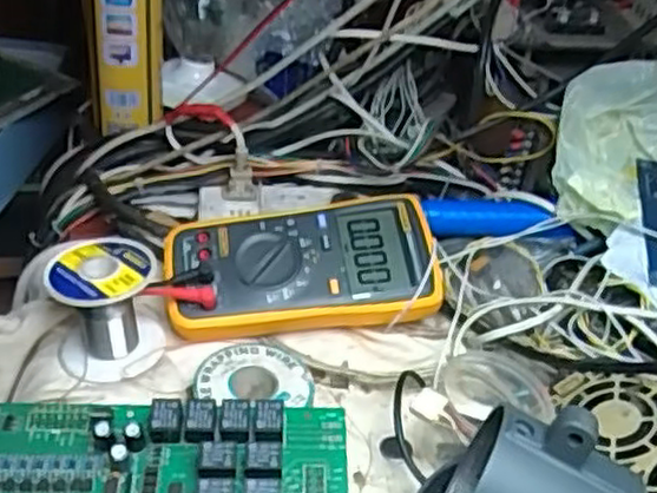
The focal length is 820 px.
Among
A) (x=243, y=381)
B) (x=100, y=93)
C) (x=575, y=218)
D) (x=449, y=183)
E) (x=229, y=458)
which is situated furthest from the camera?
(x=100, y=93)

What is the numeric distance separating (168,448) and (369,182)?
313 millimetres

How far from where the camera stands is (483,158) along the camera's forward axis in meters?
0.684

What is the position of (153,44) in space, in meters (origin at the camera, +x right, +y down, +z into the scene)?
(-0.153, -0.178, 0.714)

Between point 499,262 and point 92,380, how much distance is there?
0.995 feet

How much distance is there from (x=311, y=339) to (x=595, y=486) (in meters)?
0.231

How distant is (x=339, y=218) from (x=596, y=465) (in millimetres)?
250

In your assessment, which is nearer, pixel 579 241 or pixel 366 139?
pixel 579 241

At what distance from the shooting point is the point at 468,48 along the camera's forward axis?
651mm

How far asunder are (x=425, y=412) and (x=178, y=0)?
1.712ft

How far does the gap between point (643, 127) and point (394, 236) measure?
0.720ft

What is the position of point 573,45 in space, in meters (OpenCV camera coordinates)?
(0.201, -0.165, 0.674)

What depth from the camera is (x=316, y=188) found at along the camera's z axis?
2.214 feet

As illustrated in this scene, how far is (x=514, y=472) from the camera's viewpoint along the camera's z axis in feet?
1.165

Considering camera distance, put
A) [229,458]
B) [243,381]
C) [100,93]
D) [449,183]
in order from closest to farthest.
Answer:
[229,458], [243,381], [449,183], [100,93]

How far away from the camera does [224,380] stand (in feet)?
1.534

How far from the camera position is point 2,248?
3.122ft

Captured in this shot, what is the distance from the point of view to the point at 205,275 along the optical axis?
522 millimetres

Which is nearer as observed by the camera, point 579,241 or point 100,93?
point 579,241

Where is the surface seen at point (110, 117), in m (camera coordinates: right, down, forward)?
(-0.196, -0.116, 0.729)

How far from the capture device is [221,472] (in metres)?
0.400

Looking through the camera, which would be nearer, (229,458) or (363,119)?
(229,458)

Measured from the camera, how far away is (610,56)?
66.1 centimetres
